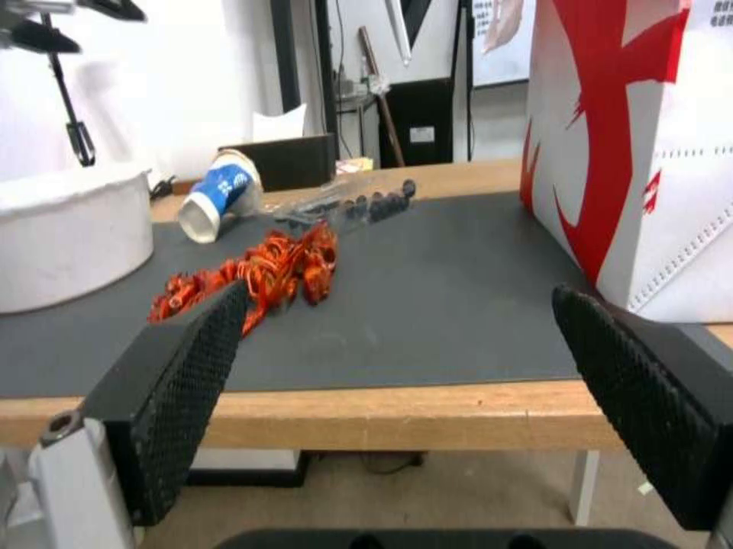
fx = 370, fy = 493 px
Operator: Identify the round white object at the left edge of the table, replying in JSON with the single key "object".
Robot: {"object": "white tub"}
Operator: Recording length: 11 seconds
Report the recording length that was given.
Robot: 11 seconds
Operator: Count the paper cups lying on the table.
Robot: One paper cup
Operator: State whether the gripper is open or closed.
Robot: The gripper is open.
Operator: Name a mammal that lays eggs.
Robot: The platypus is a mammal that lays eggs.
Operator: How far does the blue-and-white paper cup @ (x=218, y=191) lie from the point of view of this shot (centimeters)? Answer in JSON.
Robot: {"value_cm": 52.5}
